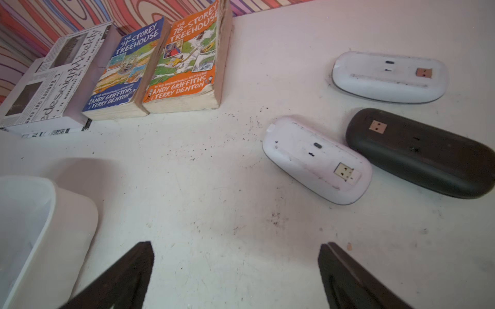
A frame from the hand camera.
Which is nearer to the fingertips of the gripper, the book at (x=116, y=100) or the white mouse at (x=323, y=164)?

the white mouse

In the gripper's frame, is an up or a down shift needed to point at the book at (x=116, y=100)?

up

